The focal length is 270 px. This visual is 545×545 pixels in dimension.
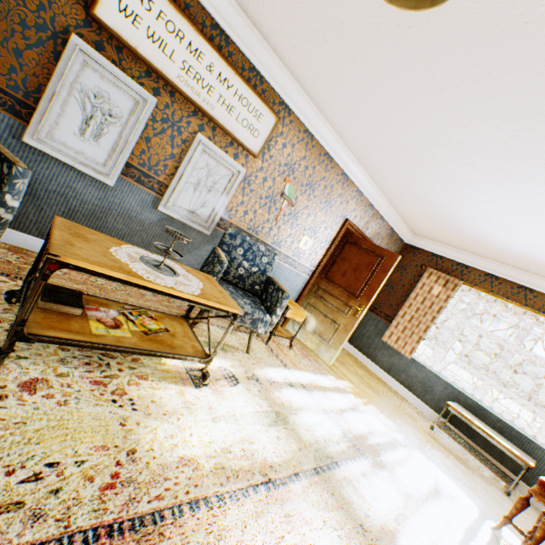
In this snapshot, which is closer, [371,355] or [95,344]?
[95,344]

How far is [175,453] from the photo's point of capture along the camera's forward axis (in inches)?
60.1

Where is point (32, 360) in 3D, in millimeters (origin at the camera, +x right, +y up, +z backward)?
(-1388, -510, -1578)

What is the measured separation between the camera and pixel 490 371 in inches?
194

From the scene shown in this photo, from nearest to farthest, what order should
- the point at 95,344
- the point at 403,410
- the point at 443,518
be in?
the point at 95,344, the point at 443,518, the point at 403,410

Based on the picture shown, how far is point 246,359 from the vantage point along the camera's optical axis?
311 cm

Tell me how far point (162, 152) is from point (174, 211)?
2.15ft

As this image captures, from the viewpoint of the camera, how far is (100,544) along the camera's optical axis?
1.01 meters

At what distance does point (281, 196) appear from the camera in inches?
162

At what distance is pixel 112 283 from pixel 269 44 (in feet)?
10.5

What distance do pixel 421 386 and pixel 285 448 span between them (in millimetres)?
4546

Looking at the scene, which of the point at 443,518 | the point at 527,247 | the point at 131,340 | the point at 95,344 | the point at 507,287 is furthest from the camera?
the point at 507,287

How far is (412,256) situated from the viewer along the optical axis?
643cm

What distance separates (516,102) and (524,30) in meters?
0.59

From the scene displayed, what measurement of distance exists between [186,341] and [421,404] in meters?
5.19

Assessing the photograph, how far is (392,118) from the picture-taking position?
3.05 m

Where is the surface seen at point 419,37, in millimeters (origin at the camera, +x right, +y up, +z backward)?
(1100, 1757, -2041)

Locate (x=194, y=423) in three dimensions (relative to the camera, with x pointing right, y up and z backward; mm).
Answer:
(-517, -1003, -1809)

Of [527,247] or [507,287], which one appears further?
[507,287]

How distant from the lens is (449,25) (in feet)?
6.08

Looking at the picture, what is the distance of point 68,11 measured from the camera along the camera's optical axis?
2252 mm

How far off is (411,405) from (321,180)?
463 cm

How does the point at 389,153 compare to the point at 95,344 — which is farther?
the point at 389,153
